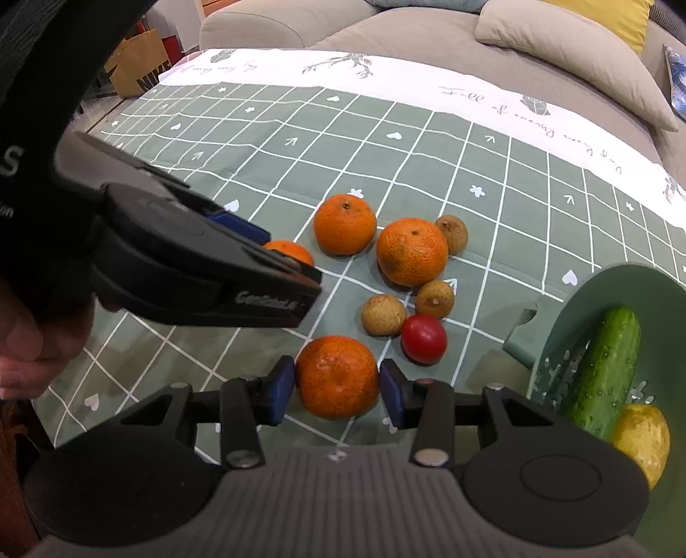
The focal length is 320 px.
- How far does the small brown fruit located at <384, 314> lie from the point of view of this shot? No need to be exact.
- 19 cm
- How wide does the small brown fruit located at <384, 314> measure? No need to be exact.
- 3 cm
